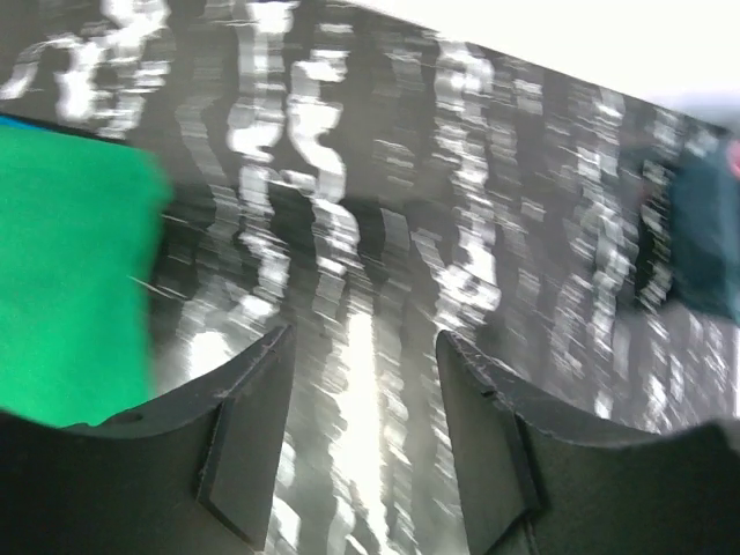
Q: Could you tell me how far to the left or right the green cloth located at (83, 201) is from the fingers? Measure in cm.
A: left by 13.2 cm
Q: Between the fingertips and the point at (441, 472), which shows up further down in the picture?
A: the point at (441, 472)
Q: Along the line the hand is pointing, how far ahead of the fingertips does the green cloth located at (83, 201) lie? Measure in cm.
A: approx. 8.0 cm
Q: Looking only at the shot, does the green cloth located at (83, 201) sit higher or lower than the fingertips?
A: higher
